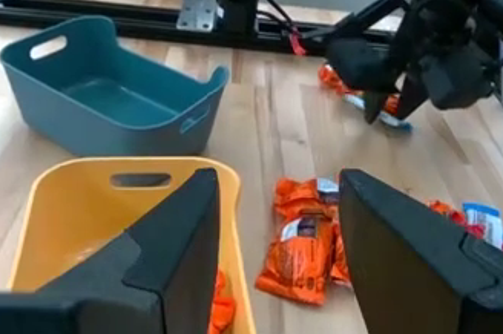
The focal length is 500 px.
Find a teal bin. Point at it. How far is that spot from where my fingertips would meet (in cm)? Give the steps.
Where the fingertips would meet: at (282, 189), depth: about 11.0 cm
Teal bin: at (117, 106), depth: about 55.2 cm
Forward = object depth - fingertip depth = 55.2 - 11.0 = 44.2 cm
Right of the fingertips: about -14.2 cm
Down from the fingertips: about -1.5 cm
Straight-line distance = sqrt(forward^2 + right^2 + down^2) = sqrt(44.2^2 + (-14.2)^2 + (-1.5)^2) = 46.4 cm
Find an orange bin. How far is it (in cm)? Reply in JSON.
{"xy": [83, 210], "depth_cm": 37.3}
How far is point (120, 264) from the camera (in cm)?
6.5
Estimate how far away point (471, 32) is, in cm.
47.8
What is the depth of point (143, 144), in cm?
41.0
